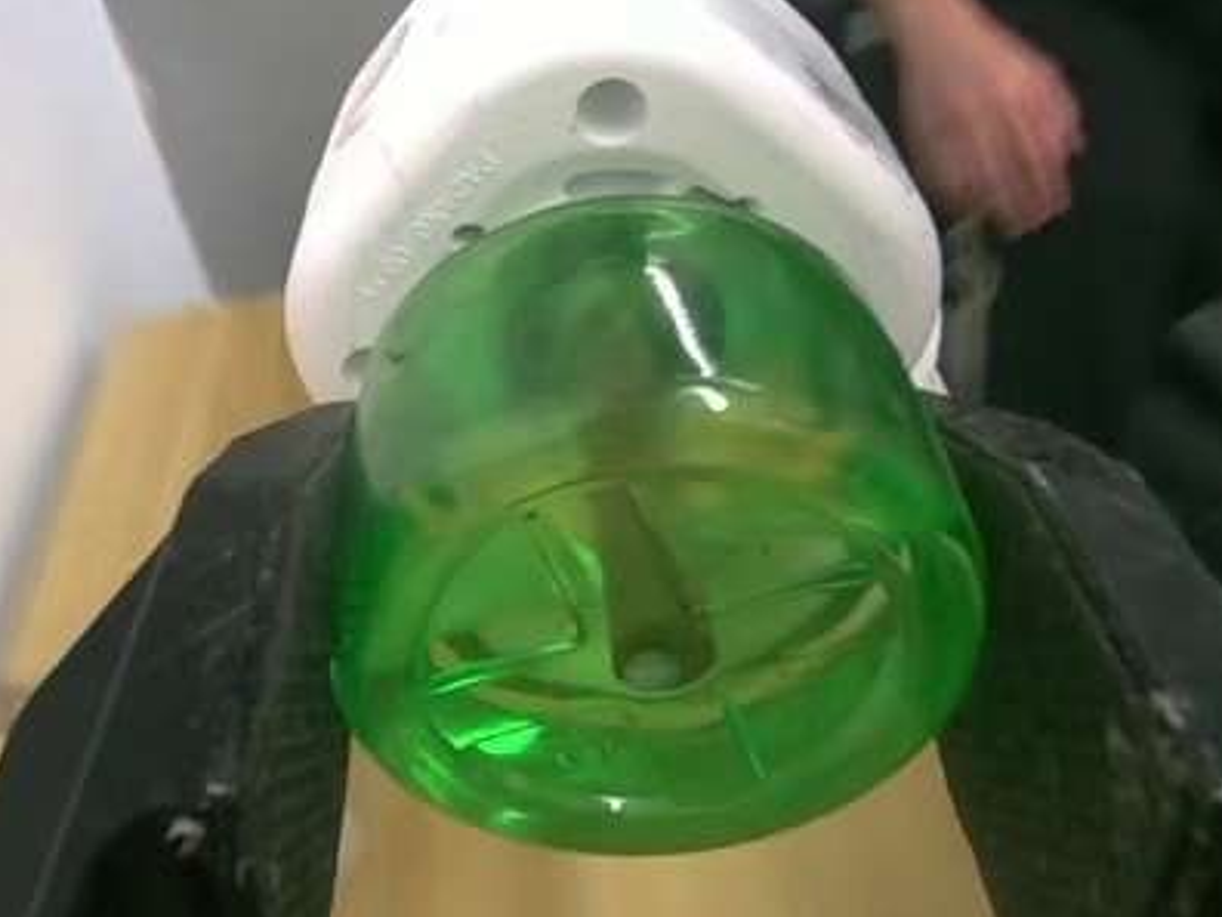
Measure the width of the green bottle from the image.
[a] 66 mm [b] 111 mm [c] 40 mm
c

